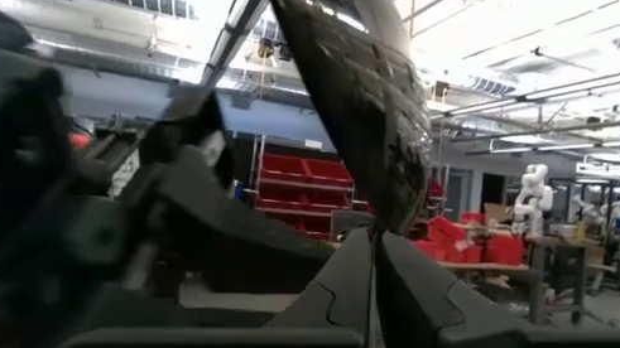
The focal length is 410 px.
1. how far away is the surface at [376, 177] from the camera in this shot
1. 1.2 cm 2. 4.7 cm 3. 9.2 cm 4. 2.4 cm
3. 9.2 cm
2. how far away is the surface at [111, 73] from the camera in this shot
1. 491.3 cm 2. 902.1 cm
1. 491.3 cm
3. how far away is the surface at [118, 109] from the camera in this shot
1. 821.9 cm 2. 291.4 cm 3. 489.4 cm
3. 489.4 cm
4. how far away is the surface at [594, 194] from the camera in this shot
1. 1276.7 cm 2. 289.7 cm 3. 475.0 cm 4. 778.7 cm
3. 475.0 cm
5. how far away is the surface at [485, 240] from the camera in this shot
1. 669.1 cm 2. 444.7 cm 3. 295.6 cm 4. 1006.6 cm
3. 295.6 cm
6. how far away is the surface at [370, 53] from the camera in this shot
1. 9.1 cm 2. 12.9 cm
1. 9.1 cm
